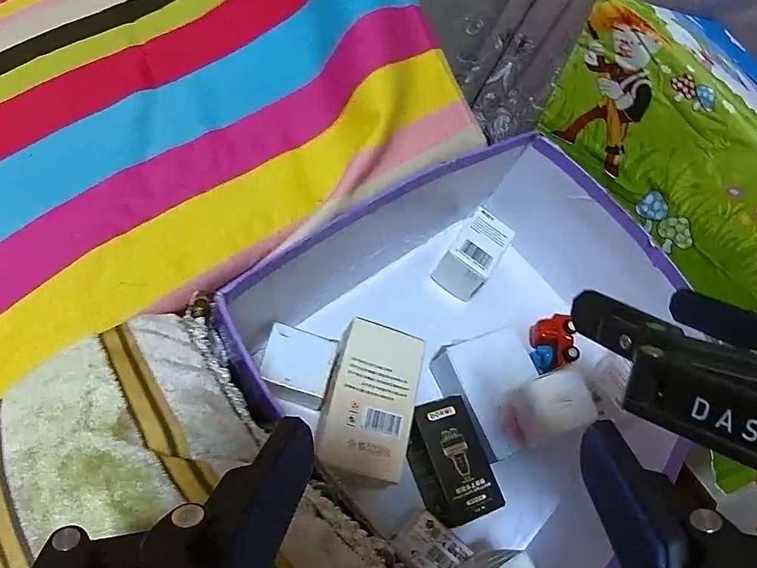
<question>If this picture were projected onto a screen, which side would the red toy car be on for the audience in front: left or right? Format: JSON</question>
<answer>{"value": "right"}</answer>
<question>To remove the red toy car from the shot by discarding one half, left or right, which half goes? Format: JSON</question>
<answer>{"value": "right"}</answer>
